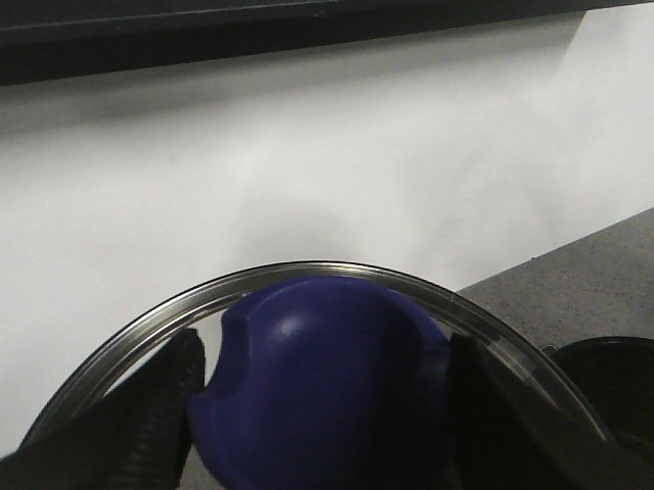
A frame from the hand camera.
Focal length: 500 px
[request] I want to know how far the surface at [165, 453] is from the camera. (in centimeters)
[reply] 9.0 cm
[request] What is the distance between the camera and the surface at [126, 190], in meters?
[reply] 0.296 m
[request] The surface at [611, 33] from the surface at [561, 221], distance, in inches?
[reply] 8.5 in
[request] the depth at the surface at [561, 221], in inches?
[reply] 23.4 in
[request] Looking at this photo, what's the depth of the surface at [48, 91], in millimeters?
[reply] 249 mm
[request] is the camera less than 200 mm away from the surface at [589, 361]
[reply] no
